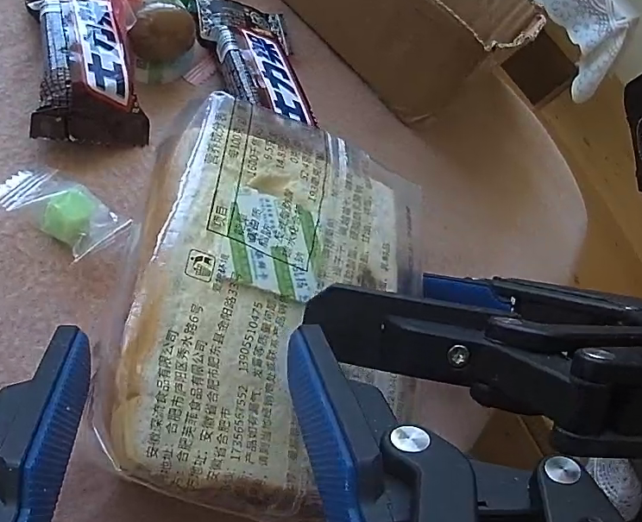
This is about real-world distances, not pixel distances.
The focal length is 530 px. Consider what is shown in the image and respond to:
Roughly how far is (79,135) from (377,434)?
0.129 meters

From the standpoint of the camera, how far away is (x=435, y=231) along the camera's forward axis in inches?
9.49

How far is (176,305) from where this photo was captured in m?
0.115

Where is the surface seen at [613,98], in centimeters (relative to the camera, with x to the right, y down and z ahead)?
(114.9, -55.3, 173.2)

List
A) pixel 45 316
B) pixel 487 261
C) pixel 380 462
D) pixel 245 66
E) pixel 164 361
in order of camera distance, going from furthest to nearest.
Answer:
pixel 487 261 → pixel 245 66 → pixel 45 316 → pixel 164 361 → pixel 380 462

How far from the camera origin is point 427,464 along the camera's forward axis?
80mm

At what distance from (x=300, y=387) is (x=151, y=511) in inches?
2.29

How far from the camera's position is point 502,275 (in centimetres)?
25.8

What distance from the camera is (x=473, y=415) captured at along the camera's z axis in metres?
0.205

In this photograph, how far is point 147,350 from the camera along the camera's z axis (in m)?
0.109

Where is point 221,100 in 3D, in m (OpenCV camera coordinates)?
(-0.027, -0.045, 0.141)

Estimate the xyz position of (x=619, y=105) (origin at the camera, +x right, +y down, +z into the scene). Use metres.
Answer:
(1.164, -0.525, 1.724)

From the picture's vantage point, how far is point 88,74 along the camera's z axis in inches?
6.00

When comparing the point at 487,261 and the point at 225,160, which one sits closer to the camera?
the point at 225,160

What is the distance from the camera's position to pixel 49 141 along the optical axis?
0.155 m

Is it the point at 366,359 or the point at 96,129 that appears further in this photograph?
the point at 96,129

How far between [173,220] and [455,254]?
0.155 metres

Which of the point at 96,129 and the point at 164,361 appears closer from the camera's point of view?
the point at 164,361

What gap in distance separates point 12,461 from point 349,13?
24.4cm

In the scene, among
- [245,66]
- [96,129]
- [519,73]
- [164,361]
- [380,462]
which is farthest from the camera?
[519,73]

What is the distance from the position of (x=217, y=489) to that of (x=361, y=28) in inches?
8.68

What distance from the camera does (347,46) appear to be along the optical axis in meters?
0.260

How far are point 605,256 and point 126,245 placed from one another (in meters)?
1.085
